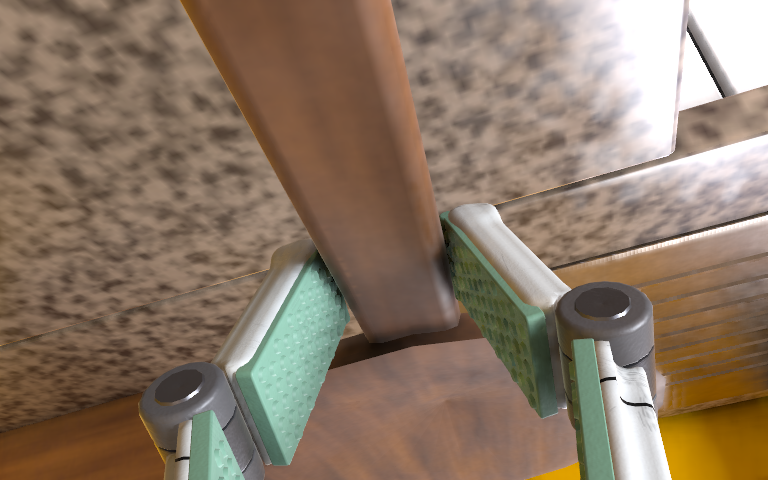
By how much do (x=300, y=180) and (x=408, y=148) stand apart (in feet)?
0.066

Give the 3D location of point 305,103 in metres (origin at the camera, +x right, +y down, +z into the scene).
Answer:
(-0.012, -0.021, 0.103)

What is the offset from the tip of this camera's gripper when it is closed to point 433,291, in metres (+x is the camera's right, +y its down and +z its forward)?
(0.010, 0.002, 0.004)

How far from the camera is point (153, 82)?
259 millimetres

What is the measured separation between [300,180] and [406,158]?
1.9cm

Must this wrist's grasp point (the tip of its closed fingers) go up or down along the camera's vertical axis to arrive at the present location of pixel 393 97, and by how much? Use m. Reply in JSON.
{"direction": "up", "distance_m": 0.034}

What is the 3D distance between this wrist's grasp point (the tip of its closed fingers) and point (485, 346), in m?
0.040

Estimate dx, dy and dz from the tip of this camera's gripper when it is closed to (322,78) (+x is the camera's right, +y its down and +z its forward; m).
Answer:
(-0.012, -0.035, -0.059)

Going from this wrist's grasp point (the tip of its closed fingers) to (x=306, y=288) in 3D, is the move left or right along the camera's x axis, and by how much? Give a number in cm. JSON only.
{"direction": "left", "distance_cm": 2.0}

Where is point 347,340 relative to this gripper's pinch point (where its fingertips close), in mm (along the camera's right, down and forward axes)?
(-13, 18, 36)

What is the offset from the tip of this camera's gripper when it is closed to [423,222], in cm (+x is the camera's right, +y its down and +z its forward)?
(0.6, -1.5, -2.1)

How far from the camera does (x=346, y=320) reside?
169mm

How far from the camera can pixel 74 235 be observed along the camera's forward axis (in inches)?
13.34

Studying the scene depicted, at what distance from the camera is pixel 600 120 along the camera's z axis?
0.315 meters

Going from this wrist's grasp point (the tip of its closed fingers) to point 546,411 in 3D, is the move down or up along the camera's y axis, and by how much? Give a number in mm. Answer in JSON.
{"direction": "down", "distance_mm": 21}

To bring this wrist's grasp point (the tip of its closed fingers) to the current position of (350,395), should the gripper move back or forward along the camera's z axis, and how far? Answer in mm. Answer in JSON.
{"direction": "forward", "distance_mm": 55}

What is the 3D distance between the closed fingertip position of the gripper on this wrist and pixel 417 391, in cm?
8.9

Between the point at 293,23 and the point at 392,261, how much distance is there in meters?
0.068

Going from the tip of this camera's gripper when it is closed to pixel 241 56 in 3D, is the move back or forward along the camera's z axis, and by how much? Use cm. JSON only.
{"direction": "back", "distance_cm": 6.4}

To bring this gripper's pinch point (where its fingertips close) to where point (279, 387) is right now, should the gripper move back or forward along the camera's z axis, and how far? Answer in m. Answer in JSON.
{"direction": "back", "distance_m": 0.030}
